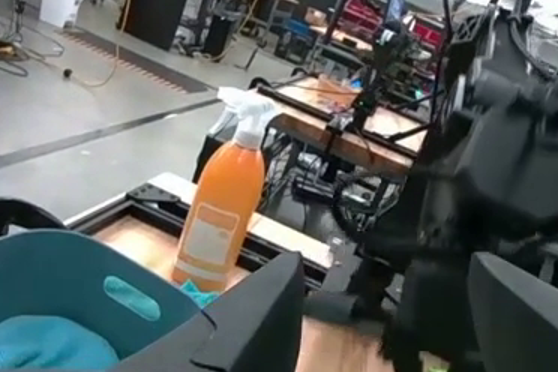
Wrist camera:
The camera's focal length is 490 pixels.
Measured from the fingertips, the teal tub seen at column 45, row 272 is 42 cm away.
